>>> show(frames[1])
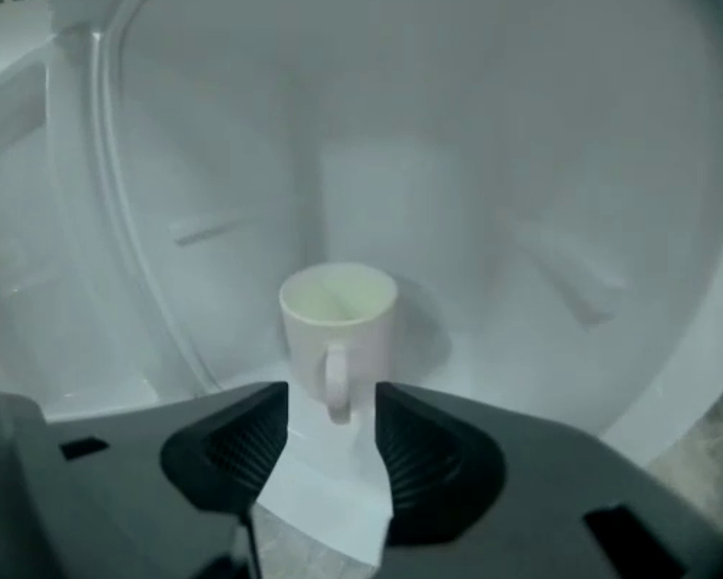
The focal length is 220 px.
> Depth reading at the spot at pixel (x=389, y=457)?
8.5 cm.
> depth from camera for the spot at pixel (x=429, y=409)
7.0 cm.
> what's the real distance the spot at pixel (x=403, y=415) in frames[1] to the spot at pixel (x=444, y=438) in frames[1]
2.1 cm.
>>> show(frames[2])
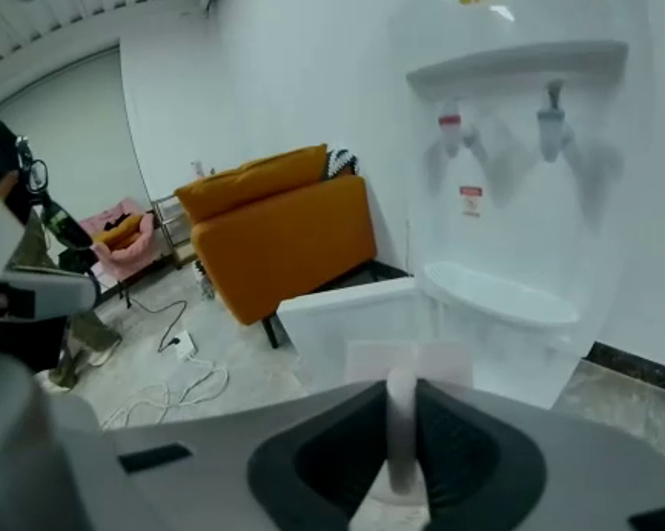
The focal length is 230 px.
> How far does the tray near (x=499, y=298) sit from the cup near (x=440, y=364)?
20.1 cm.
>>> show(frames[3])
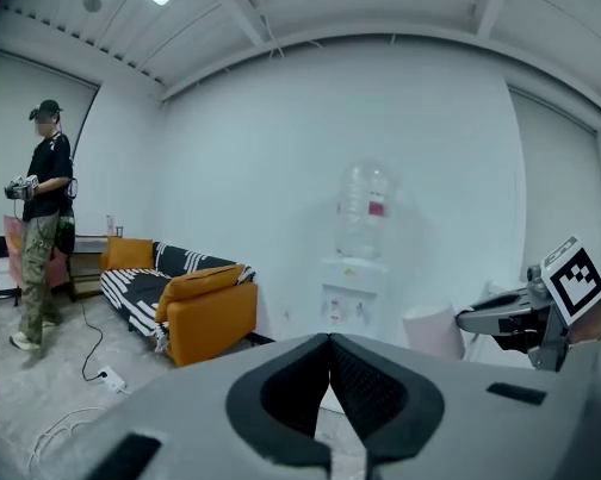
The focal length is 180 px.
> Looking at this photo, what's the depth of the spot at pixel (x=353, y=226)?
77.3 cm.
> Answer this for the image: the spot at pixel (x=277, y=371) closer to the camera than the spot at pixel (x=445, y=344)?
Yes.
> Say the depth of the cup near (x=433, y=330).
18.6 cm.
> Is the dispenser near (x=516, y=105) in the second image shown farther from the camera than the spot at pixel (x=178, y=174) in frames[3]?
No.
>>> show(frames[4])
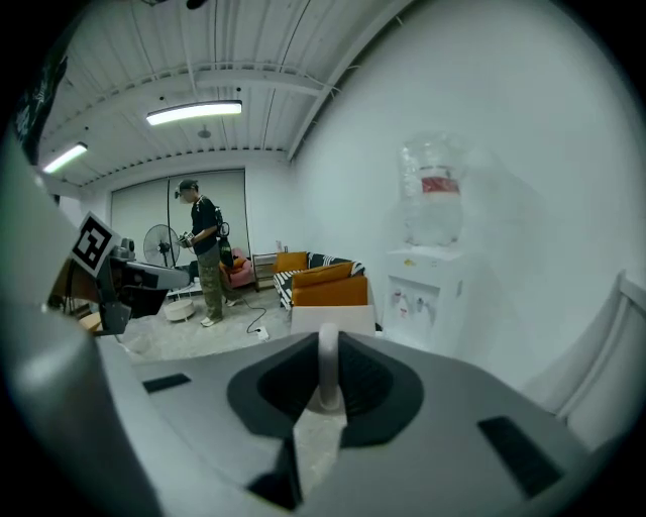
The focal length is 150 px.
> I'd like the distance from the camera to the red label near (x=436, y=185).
44.9 cm.
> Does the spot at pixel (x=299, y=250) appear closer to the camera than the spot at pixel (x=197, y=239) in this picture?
No.
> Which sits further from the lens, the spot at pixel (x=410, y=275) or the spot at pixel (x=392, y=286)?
The spot at pixel (x=392, y=286).
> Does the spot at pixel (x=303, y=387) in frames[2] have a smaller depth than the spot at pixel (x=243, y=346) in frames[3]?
Yes.
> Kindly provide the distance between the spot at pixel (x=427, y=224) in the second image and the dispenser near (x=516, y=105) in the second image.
20.6 cm.
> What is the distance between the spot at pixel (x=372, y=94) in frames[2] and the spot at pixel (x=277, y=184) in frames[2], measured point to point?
46.3 cm.
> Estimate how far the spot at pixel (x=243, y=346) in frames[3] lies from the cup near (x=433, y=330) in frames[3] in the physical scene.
149.4 cm.
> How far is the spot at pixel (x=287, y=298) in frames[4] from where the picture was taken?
144.4 cm.
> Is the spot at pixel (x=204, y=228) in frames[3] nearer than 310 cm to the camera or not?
Yes.
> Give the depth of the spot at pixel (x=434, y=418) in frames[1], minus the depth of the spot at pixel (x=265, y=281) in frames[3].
-125.7 cm.
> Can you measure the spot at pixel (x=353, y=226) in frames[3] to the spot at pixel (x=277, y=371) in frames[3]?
75.7 cm.
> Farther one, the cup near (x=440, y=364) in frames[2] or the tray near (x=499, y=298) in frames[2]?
The tray.
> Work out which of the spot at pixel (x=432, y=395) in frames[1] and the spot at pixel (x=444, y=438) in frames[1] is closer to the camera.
The spot at pixel (x=444, y=438) in frames[1].
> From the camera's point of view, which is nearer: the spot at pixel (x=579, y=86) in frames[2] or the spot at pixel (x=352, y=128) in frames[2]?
The spot at pixel (x=579, y=86) in frames[2].
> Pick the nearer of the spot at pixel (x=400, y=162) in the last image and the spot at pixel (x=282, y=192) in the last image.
The spot at pixel (x=400, y=162) in the last image.
